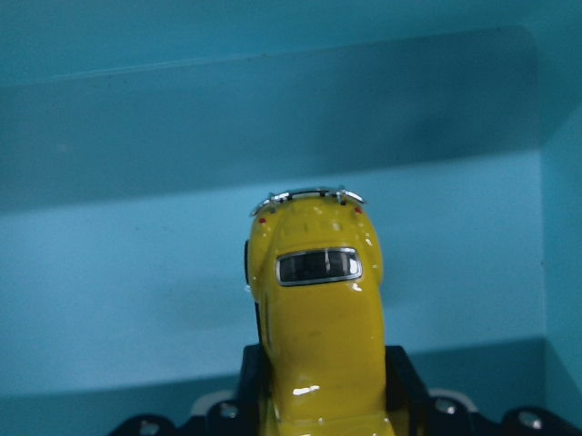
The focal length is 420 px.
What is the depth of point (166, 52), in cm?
18.6
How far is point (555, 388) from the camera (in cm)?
21.9
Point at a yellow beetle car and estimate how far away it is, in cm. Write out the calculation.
Position in the image: (312, 253)
Edges: (258, 318), (381, 310)
Size in the image = sqrt((381 - 258)^2 + (318 - 310)^2) = 123 px
Real size: about 4.2 cm
Depth = focal length * real size / size in the image = 420 * 4.2 / 123 = 14.3 cm
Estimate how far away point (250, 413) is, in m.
0.115
